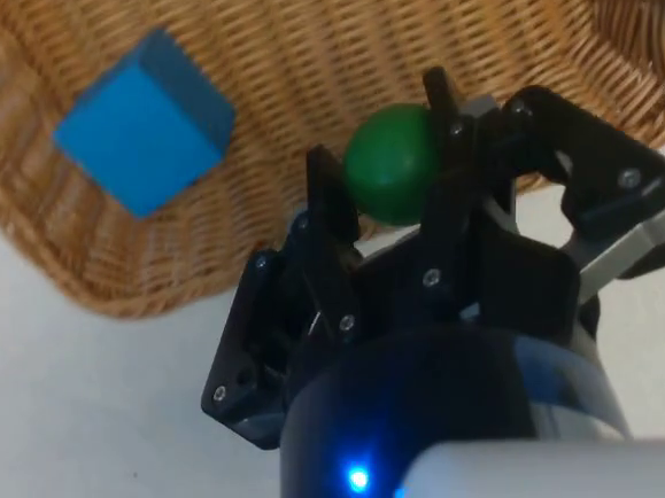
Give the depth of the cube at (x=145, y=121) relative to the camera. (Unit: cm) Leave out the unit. 28
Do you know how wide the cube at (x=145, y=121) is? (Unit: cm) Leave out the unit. 7
